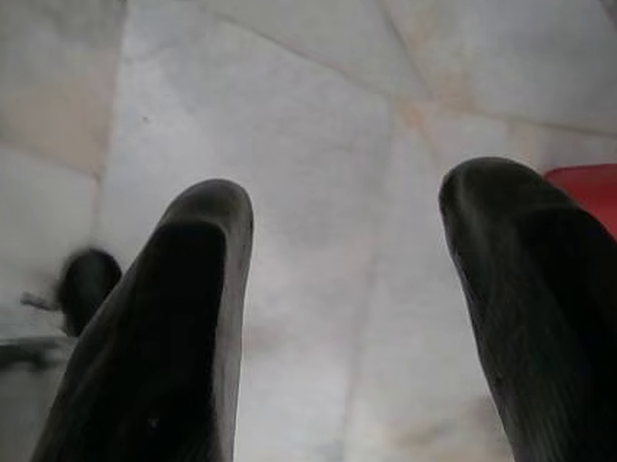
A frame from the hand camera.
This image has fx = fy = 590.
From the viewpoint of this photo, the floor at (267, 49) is 26.0 inches away.
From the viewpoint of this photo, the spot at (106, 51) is 24.4 inches away.
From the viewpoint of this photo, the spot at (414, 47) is 27.6 inches away.
